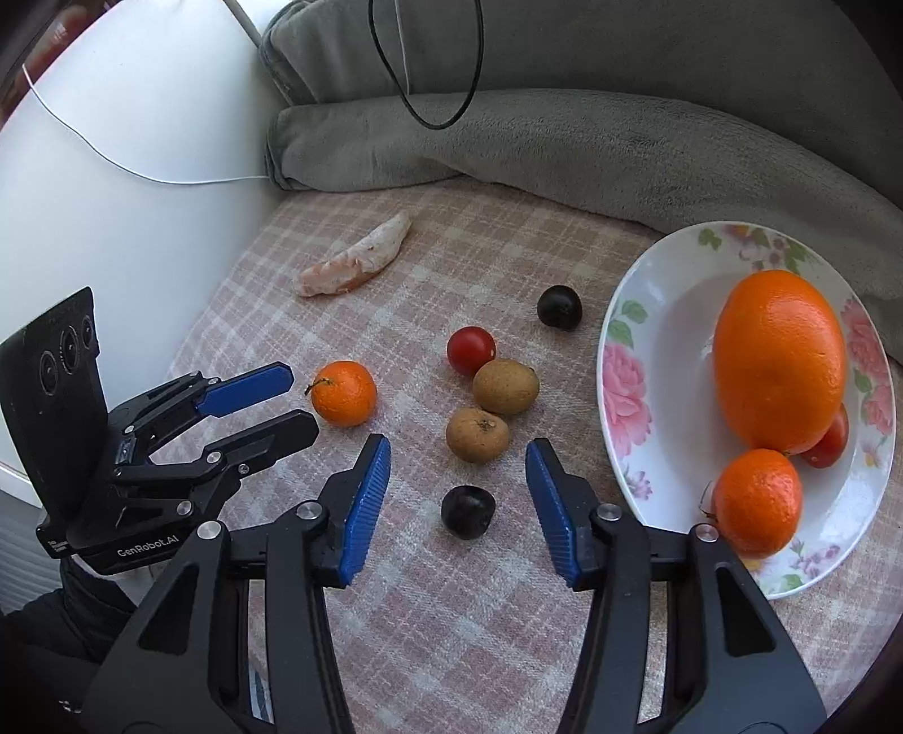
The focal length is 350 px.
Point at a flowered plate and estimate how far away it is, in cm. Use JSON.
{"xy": [669, 442], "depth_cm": 12.1}
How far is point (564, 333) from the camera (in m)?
0.18
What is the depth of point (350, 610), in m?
0.14
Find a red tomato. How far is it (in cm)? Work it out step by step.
Position in the image: (472, 345)
Endpoints: (451, 365), (488, 333)
Span in pixels = √((488 − 451)² + (365 − 333)²) = 49 px
Physical span ≈ 2.4 cm
Depth = focal length × physical span ÷ span in pixels = 350 × 2.4 ÷ 49 = 17.1 cm
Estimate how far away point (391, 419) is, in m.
0.19
